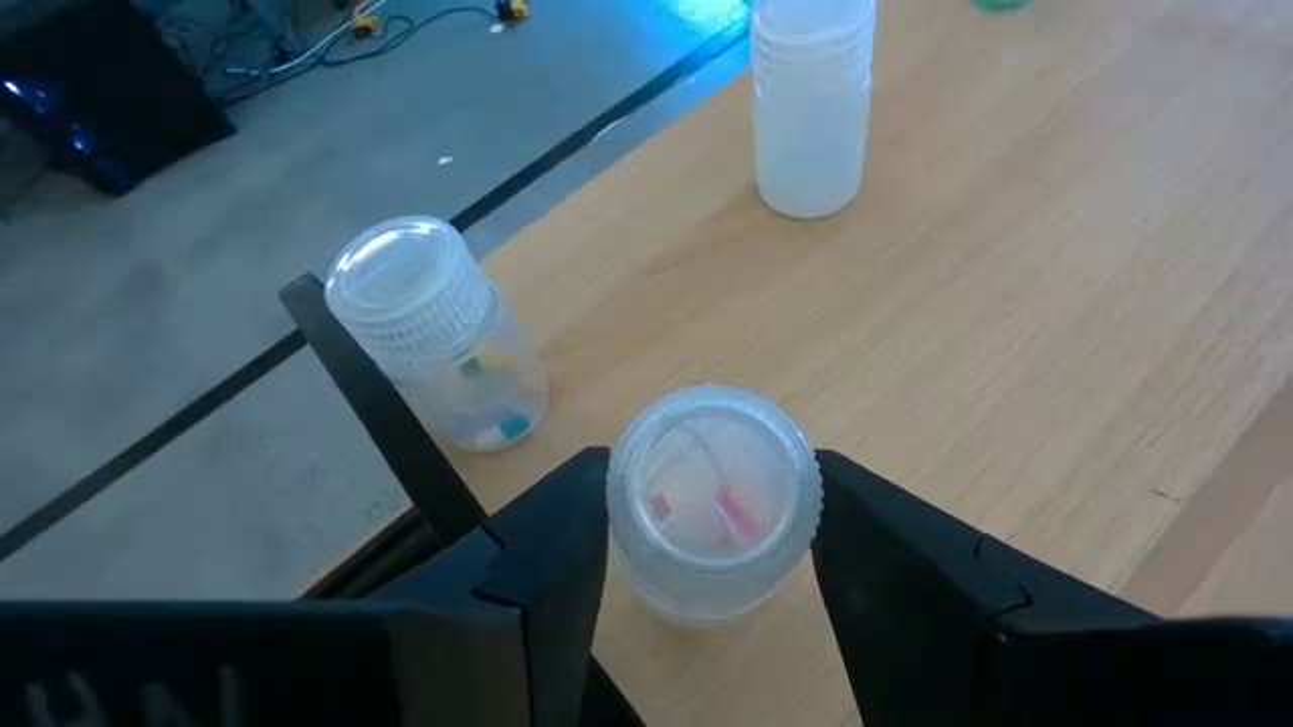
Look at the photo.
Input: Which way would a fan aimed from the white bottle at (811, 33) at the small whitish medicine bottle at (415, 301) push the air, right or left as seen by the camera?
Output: left
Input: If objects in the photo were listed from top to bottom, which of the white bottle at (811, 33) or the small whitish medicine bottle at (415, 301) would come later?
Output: the small whitish medicine bottle
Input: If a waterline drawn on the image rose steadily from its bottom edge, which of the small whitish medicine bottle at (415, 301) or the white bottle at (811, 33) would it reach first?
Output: the small whitish medicine bottle
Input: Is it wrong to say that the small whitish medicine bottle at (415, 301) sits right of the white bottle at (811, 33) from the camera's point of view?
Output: yes
